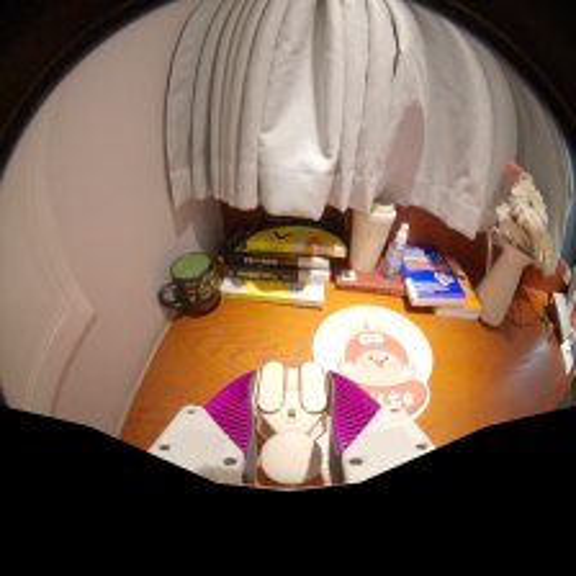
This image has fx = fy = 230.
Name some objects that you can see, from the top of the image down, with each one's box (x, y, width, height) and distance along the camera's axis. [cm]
1. cream tumbler: [350, 201, 46, 72]; 41.3 cm
2. book: [237, 216, 110, 41]; 48.5 cm
3. clear spray bottle: [381, 224, 28, 56]; 42.6 cm
4. book: [219, 224, 110, 46]; 46.9 cm
5. book: [401, 244, 64, 62]; 44.4 cm
6. dark green mug: [157, 252, 64, 64]; 37.4 cm
7. book: [435, 255, 48, 64]; 38.9 cm
8. book: [334, 257, 72, 39]; 47.6 cm
9. book: [224, 262, 108, 21]; 46.5 cm
10. book: [221, 278, 106, 31]; 44.6 cm
11. white cartoon placemat: [314, 306, 118, 113]; 36.5 cm

